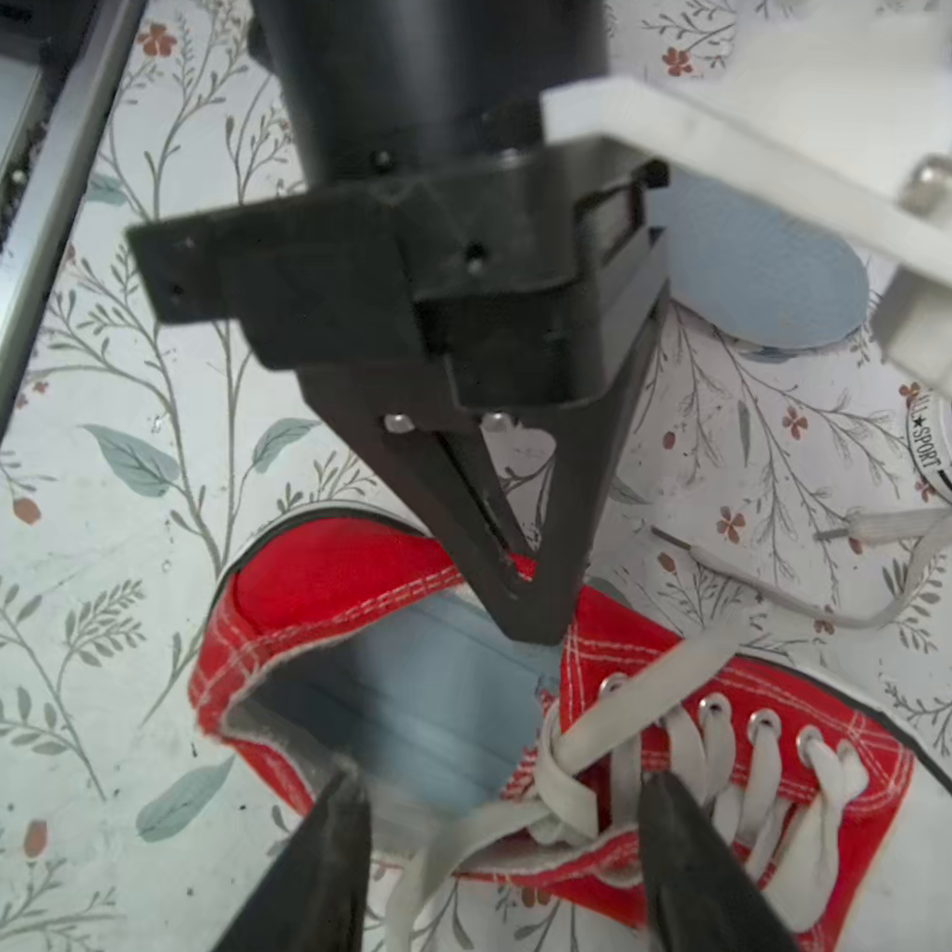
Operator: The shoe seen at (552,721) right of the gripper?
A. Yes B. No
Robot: A
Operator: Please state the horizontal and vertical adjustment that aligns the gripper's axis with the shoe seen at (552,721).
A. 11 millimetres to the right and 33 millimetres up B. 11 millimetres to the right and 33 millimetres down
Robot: B
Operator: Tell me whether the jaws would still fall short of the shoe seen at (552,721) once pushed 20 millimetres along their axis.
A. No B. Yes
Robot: B
